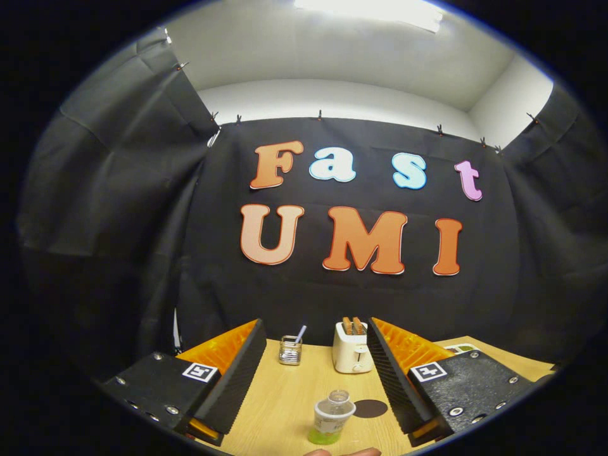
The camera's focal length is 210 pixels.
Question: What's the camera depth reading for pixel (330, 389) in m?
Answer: 0.362 m

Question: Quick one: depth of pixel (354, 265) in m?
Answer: 0.762 m

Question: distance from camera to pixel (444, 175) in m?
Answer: 0.879 m

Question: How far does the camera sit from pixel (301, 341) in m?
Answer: 0.574 m

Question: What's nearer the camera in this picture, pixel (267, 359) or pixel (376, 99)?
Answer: pixel (267, 359)

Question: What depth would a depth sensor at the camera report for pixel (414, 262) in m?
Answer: 0.749 m

